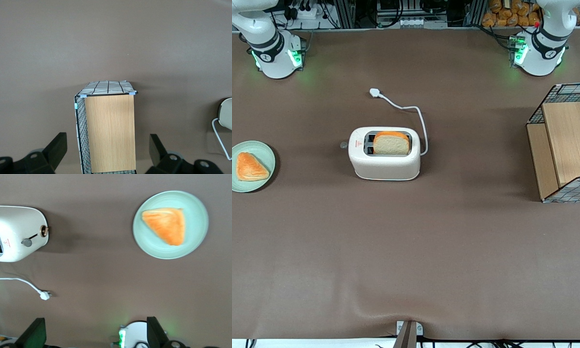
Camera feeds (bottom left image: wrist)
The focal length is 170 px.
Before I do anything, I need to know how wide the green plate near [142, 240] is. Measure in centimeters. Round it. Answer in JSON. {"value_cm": 21}
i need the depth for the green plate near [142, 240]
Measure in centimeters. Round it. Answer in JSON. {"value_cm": 53}
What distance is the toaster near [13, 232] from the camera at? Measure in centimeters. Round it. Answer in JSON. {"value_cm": 44}
